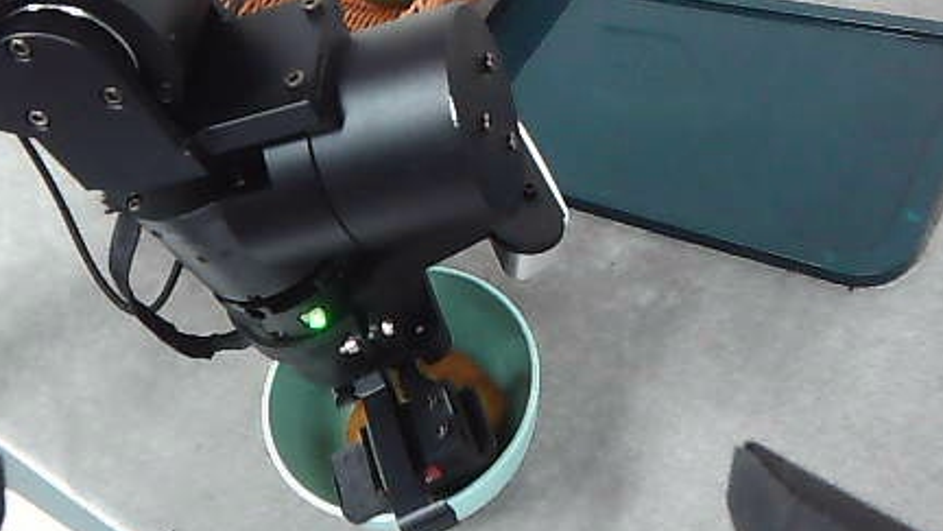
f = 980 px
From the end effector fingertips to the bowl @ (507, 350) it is 0.307 meters.
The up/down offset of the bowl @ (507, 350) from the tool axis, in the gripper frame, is 0.126 meters down.
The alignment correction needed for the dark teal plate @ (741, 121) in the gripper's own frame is 0.190 meters to the right and 0.053 meters down.
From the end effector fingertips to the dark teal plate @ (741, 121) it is 0.432 meters.
